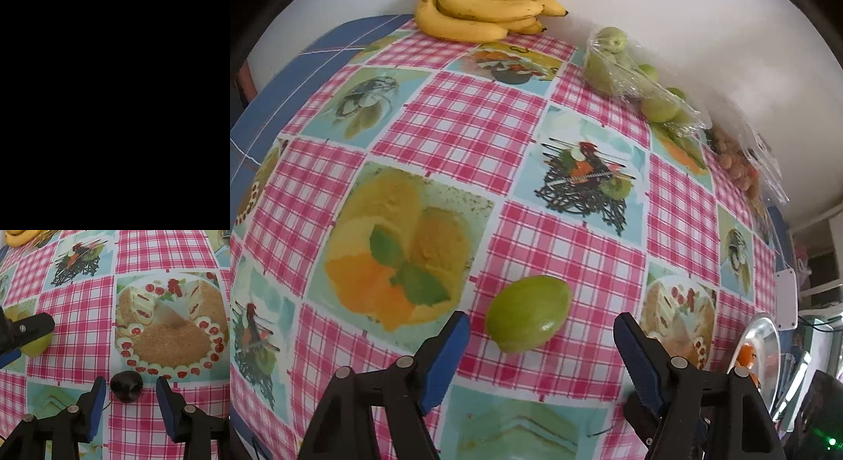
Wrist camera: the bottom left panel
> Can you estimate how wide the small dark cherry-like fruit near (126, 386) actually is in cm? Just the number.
2.7
